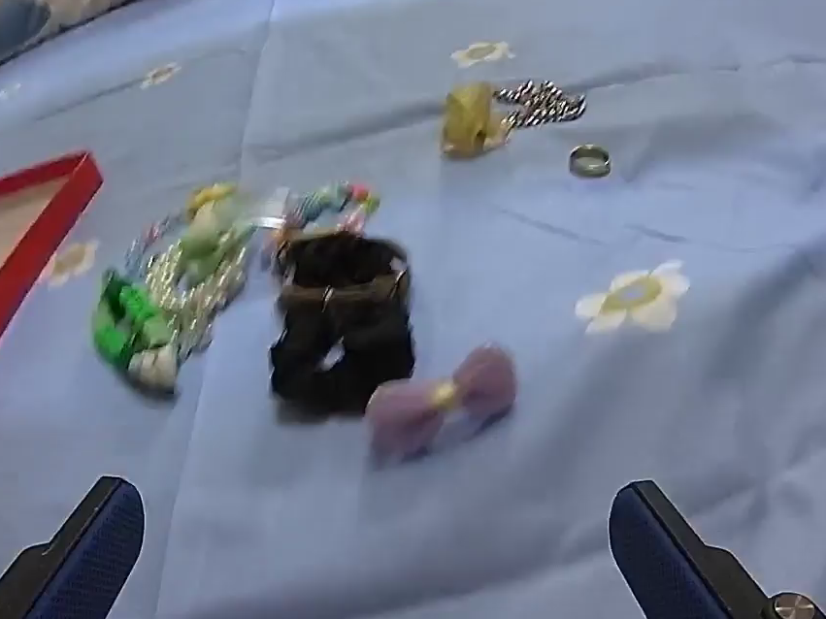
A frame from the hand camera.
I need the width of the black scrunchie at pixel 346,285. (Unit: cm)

Maybe 4.9 centimeters.

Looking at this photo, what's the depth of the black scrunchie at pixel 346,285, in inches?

Around 9.7 inches.

